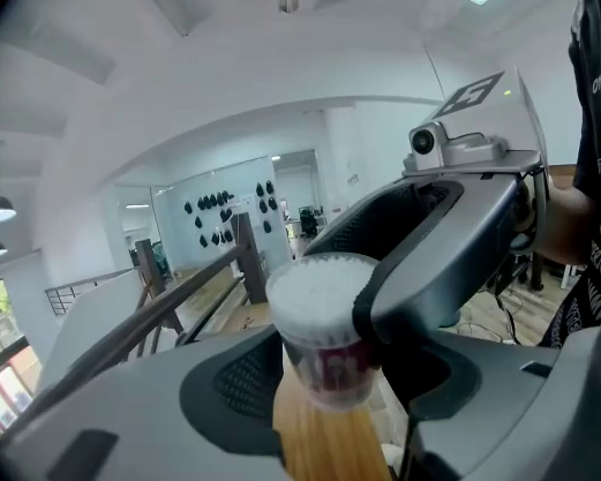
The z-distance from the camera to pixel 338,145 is 2.331 meters.
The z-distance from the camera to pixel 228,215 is 3.447 meters.
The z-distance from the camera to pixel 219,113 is 1.305 meters.
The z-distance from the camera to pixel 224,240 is 3.552 meters.
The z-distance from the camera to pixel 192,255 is 3.631 meters.
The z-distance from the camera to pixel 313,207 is 6.484 meters.
